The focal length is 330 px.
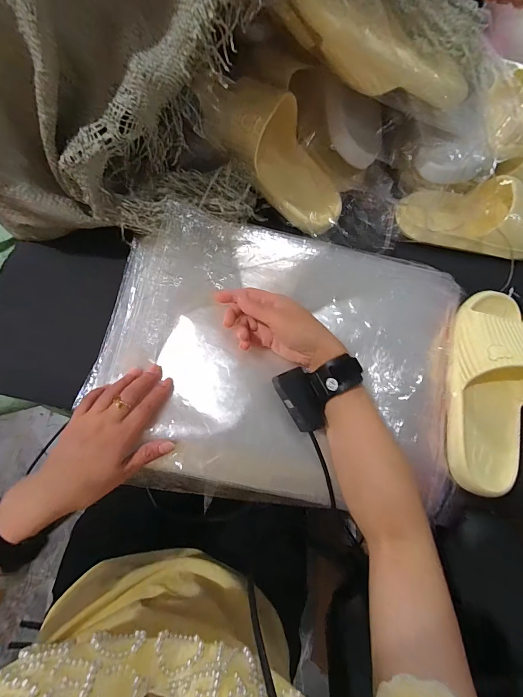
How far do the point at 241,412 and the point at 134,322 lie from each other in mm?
162

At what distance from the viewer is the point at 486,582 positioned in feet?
2.373

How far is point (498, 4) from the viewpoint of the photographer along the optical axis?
536mm

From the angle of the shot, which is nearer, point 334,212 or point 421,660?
point 421,660

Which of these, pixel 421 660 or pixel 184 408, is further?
pixel 184 408

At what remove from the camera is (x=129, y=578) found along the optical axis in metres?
0.403

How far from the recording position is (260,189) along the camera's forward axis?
41.5 centimetres

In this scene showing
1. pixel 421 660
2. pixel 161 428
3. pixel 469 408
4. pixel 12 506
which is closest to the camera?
pixel 421 660

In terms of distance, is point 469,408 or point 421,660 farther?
point 469,408

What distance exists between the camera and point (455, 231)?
0.437 meters

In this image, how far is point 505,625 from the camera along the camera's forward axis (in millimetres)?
683

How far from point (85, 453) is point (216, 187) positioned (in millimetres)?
309

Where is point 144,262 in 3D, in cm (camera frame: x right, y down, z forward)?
(-13.6, -9.9, 38.2)

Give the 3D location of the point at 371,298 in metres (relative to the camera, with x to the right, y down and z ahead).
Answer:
(0.135, -0.062, 0.406)

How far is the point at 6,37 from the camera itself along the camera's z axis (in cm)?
25.9

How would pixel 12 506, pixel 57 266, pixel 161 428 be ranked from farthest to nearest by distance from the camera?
pixel 57 266, pixel 161 428, pixel 12 506

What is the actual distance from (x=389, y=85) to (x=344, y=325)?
10.15 inches

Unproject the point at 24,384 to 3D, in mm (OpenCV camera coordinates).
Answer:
(-301, 46, 421)

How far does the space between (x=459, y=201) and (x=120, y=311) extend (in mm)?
451

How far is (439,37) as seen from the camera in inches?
13.46

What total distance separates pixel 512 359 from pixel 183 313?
38.0 centimetres

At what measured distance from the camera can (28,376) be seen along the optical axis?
42.5 cm

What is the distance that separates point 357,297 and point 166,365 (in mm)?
245
